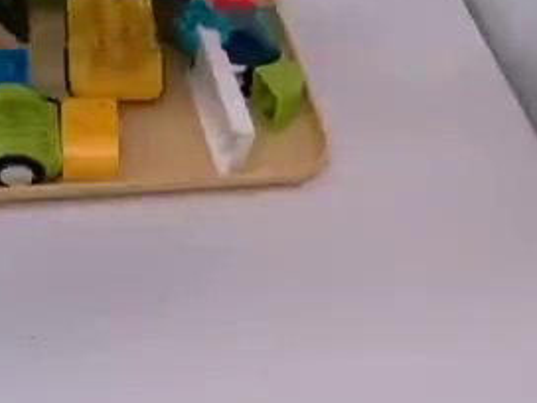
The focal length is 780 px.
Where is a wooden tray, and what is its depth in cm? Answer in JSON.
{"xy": [162, 145], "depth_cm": 48.3}
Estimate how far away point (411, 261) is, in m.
0.47
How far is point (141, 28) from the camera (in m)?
0.51
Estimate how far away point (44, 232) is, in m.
0.43
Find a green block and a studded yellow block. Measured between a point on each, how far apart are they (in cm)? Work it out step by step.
Green block: at (277, 95), depth ~ 49.4 cm
Studded yellow block: at (115, 56), depth ~ 48.8 cm
Gap across the image ~ 10.5 cm
Depth gap = 49.4 - 48.8 = 0.6 cm
Distance = sqrt(gap across the image**2 + depth gap**2) = sqrt(10.5**2 + 0.6**2) = 10.5 cm
